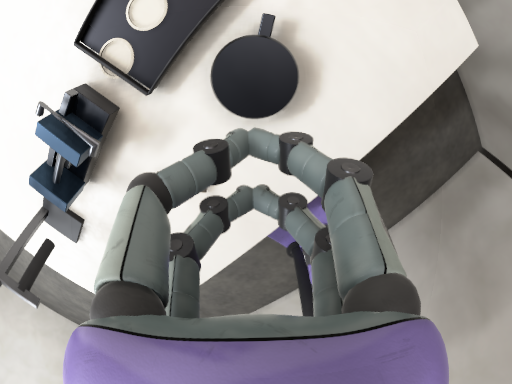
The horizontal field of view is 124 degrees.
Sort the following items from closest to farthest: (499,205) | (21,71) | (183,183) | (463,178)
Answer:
(183,183) → (21,71) → (499,205) → (463,178)

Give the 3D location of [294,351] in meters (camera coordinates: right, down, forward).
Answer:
(0.005, 0.023, 0.028)

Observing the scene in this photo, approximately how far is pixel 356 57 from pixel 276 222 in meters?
0.33

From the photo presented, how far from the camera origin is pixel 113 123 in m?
0.33

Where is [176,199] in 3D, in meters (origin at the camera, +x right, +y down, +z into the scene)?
(-0.030, 0.003, 0.086)

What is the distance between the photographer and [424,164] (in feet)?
4.04

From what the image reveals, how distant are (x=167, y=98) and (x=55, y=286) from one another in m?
3.37

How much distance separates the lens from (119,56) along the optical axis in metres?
0.25

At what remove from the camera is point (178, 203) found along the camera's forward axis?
0.09 metres

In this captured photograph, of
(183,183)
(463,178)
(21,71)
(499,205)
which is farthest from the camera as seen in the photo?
(463,178)

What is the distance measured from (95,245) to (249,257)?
126.4 centimetres

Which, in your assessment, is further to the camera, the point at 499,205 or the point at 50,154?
the point at 499,205

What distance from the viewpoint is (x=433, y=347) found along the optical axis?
2.7cm

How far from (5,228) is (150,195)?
92.8 centimetres

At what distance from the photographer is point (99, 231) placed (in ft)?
1.54

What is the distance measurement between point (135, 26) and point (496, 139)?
177.7cm

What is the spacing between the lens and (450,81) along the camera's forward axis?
0.91 meters

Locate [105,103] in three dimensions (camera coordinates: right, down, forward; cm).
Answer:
(-22.7, -13.4, 29.1)

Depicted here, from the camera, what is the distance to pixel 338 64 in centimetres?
28.8

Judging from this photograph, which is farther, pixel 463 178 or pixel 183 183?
pixel 463 178

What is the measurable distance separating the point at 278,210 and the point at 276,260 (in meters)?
1.65

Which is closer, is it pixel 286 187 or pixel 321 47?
pixel 321 47

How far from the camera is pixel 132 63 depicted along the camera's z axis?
0.26 meters
